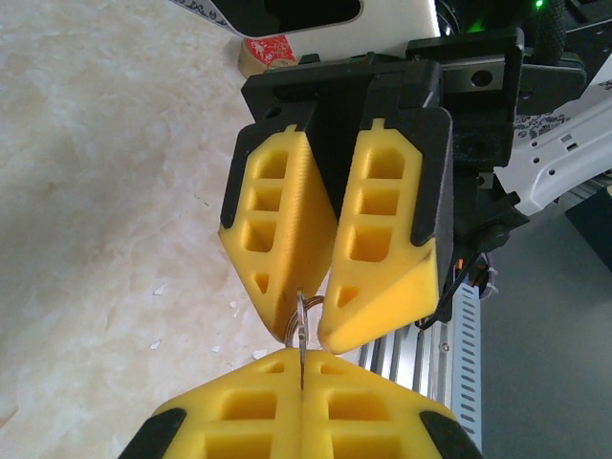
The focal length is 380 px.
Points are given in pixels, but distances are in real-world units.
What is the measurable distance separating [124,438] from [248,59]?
0.484 m

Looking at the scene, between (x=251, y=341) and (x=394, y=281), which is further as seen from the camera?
(x=251, y=341)

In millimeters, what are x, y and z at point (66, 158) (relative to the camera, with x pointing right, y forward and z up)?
(-248, 396, 79)

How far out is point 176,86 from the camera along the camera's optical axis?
19.78 inches

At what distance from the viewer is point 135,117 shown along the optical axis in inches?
17.88

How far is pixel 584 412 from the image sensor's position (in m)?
0.463

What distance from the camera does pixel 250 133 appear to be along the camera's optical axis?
0.129m

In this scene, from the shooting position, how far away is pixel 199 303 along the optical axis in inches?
14.54

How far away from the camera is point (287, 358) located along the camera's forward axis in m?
0.085

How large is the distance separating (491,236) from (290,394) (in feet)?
1.256

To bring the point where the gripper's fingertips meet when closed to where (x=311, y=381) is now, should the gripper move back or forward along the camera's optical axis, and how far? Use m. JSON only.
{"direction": "back", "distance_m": 0.019}

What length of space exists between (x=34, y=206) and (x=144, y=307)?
0.147 meters

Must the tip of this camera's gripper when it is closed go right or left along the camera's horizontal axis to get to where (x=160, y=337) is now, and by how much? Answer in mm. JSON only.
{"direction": "left", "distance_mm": 128}

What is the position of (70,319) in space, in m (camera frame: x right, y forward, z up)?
(-0.199, 0.323, -0.076)

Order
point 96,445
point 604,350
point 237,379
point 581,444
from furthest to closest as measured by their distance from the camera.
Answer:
point 604,350 > point 581,444 > point 96,445 > point 237,379

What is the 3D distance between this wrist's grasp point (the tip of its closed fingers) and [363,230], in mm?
39

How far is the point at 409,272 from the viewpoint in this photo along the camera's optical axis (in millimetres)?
92

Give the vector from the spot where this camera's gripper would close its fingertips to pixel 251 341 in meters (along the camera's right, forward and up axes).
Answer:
(-0.048, 0.275, -0.073)

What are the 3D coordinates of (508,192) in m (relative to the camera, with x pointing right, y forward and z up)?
(0.208, 0.372, 0.040)

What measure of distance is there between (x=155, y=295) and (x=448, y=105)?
0.313 metres

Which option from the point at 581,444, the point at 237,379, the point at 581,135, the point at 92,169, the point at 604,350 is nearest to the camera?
the point at 237,379

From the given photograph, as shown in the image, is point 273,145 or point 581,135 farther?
point 581,135

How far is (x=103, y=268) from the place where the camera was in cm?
35.5

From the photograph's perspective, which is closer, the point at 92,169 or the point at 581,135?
the point at 581,135

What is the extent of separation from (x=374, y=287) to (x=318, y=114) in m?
0.067

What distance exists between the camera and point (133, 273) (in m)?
0.361

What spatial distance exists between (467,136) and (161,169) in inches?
14.58
